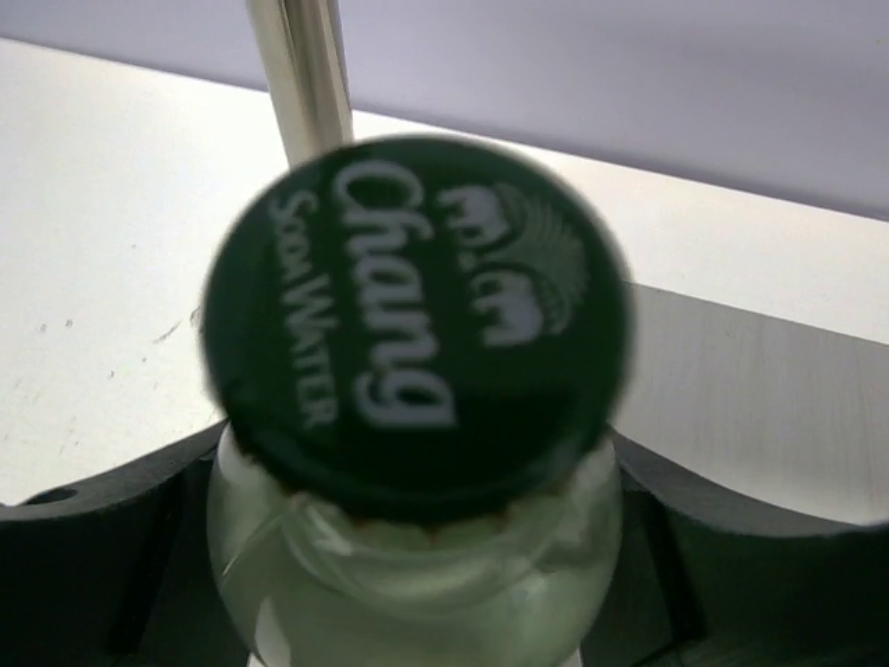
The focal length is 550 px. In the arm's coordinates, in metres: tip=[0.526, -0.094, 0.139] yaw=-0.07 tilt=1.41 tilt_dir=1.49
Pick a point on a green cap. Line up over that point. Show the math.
Green cap: at (417, 318)
Where the gripper would land: (410, 502)
Error right in the image ≈ -0.003 m
Error up in the image ≈ -0.012 m (as if seen from straight overhead; perspective puts the point's pixel above the landing spot)
Image right, in the arm's axes = (cos(yaw), sin(yaw)) = (cos(-0.07), sin(-0.07)) = (0.998, -0.070)
Image up, in the arm's axes = (-sin(yaw), cos(yaw)) = (0.070, 0.998)
Move = error right × image right + error up × image up = -0.003 × (0.998, -0.070) + (-0.012) × (0.070, 0.998) = (-0.004, -0.012) m
New position = tip + move = (0.526, -0.094) + (-0.004, -0.012) = (0.522, -0.106) m
Distance to move = √((-0.004)² + (-0.012)²) = 0.013 m
Lined up before the move (within 0.02 m)? 0.013 < 0.02, so yes
